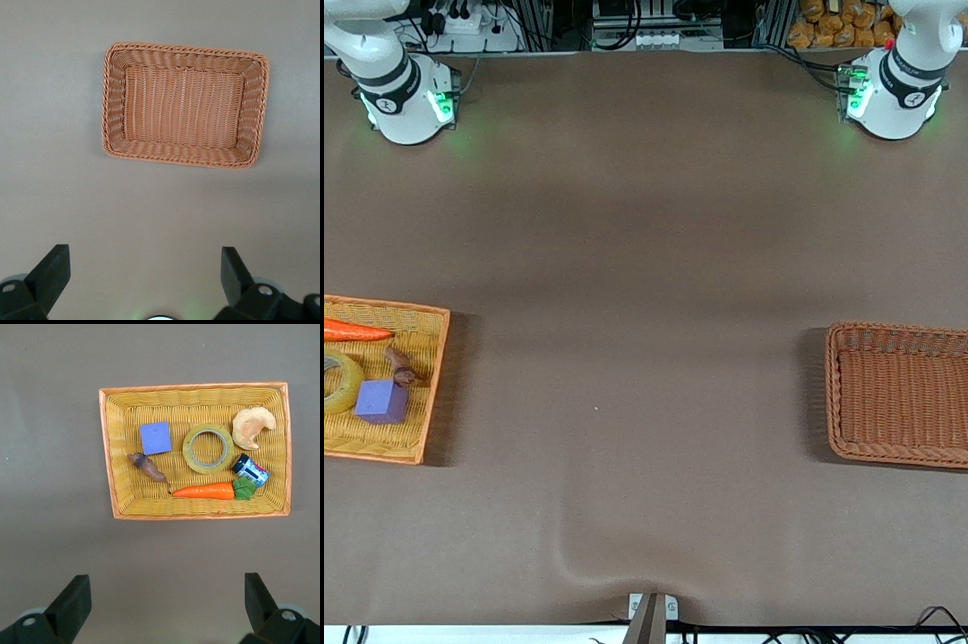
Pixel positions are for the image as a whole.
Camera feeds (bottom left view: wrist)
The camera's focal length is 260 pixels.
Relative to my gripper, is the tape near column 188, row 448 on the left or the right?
Right
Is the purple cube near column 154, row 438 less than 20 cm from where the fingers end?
No
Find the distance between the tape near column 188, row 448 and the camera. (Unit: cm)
57.6 cm
